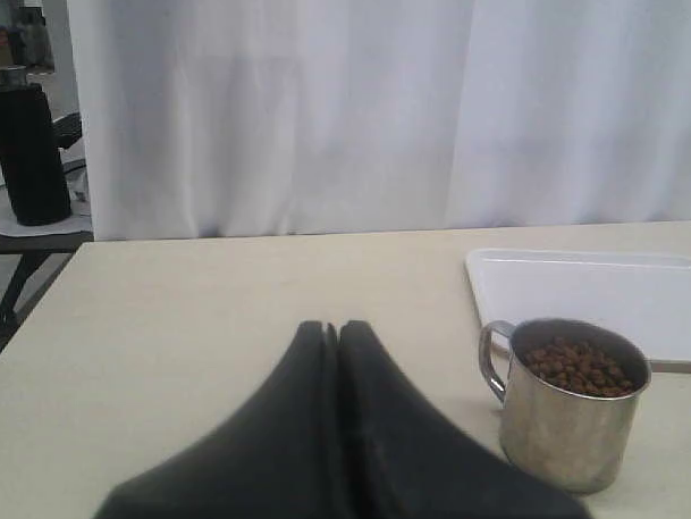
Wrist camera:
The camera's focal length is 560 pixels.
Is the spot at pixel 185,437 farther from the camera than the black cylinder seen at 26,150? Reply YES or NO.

NO

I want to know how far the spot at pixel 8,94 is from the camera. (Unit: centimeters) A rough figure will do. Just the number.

67

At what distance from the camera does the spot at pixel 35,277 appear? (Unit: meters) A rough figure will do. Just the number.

0.89

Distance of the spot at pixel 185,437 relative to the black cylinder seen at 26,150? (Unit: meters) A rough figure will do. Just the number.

0.49

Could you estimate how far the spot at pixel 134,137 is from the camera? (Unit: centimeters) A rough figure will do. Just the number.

63

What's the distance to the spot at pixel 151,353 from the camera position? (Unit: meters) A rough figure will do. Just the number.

0.48

